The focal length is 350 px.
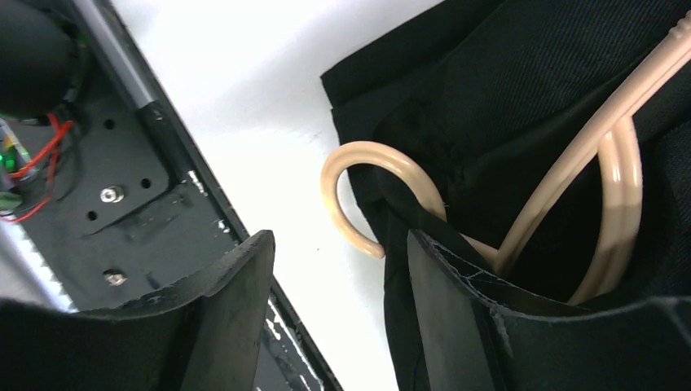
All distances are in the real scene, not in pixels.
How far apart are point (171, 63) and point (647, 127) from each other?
0.231m

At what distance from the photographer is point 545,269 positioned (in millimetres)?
137

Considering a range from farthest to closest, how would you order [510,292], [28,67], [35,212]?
[35,212] > [28,67] > [510,292]

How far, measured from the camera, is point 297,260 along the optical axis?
221 mm

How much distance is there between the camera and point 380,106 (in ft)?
0.640

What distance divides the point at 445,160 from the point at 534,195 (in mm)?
40

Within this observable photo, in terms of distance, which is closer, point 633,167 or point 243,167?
point 633,167

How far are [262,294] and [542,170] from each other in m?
0.113

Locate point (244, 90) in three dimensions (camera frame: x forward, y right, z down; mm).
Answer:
(210, -59, -63)

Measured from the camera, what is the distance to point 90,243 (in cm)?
21.9

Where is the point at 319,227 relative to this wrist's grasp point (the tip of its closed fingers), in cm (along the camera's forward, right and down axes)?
(6.8, -1.4, 0.2)

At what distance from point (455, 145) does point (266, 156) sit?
0.375 feet

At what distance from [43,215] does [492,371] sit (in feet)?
0.865

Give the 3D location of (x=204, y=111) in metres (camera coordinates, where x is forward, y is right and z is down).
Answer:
(0.212, -0.084, -0.052)

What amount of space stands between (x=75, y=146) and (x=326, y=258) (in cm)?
16.5

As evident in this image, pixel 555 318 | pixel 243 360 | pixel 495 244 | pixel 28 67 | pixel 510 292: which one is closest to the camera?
pixel 555 318

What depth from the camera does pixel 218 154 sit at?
0.215 m

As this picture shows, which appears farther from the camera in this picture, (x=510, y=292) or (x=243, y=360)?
(x=243, y=360)

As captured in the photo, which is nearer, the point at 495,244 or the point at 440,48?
the point at 495,244

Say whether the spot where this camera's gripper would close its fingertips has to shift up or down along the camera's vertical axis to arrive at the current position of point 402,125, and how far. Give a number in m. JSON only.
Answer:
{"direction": "up", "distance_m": 0.051}

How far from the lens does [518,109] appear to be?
0.129m

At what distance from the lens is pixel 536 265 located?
138 mm

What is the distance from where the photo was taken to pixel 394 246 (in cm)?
16.9

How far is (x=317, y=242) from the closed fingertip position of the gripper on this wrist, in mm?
72

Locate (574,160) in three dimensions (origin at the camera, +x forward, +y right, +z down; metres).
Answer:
(0.117, 0.077, -0.012)

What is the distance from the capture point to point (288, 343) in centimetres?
22.6

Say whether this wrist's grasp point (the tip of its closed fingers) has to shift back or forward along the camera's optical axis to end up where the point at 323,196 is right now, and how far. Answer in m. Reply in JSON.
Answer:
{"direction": "forward", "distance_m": 0.038}
